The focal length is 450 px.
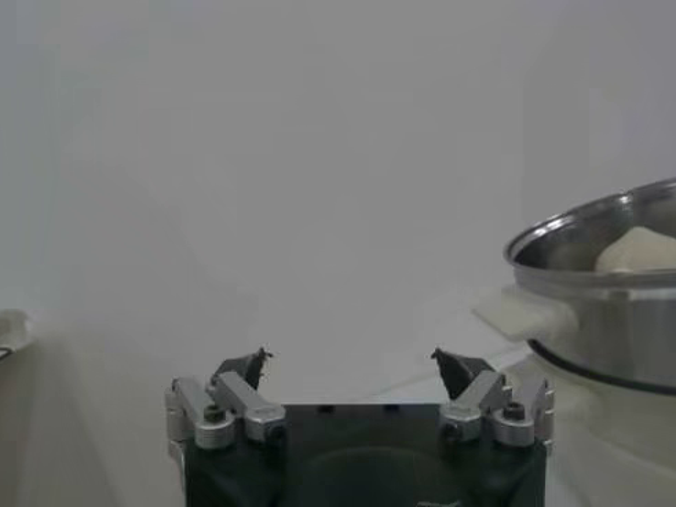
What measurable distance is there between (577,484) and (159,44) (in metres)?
0.695

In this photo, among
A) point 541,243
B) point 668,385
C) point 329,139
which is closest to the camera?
point 668,385

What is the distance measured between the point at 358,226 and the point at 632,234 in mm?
352

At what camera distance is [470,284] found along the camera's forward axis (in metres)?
0.690

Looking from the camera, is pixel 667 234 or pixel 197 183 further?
pixel 197 183

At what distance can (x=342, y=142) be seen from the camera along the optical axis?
64.8 cm

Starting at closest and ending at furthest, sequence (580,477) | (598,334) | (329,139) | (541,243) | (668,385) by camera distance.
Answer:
(668,385), (598,334), (580,477), (541,243), (329,139)

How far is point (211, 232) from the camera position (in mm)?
661

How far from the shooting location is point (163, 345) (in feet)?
2.259

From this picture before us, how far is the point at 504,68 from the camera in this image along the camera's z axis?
0.642 meters

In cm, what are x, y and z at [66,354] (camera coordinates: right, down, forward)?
(-42.1, 15.7, 68.6)

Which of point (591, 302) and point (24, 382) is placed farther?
point (24, 382)

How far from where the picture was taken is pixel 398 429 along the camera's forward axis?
0.158 metres

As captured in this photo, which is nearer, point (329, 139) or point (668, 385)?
point (668, 385)

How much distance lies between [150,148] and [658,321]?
616mm

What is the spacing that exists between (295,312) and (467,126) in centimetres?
37.0

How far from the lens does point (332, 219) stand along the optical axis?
2.181ft

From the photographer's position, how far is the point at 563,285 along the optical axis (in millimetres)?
297

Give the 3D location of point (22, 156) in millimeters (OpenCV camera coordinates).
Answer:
(-450, -138, 630)

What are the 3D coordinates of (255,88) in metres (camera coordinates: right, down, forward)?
(-0.116, -0.229, 0.630)

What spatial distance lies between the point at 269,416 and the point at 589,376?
24.3 centimetres

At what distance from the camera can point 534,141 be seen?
25.95 inches

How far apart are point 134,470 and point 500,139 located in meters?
0.772
